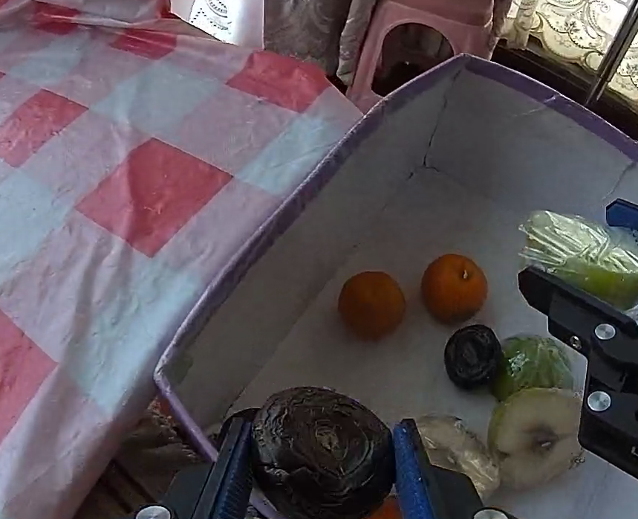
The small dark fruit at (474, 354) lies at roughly 0.265 metres from the camera.
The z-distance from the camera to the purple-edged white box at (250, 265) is 0.183 metres.
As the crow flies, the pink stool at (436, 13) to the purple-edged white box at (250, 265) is 1.015 metres.
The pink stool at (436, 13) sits 0.952 metres from the camera.
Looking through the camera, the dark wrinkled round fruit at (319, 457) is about 0.104 metres away.
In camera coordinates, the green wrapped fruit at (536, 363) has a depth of 0.255 metres.
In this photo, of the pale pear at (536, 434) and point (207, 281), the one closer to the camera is point (207, 281).
